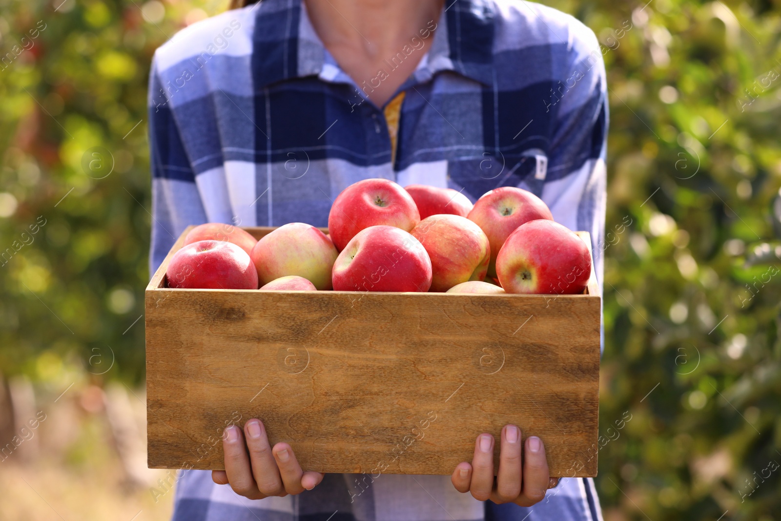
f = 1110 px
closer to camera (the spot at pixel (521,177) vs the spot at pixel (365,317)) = spot at pixel (365,317)
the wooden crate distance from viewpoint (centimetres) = 84.0
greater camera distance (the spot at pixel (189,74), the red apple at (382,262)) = spot at pixel (189,74)
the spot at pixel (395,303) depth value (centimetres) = 82.0
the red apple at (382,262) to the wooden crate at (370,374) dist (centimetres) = 8.5
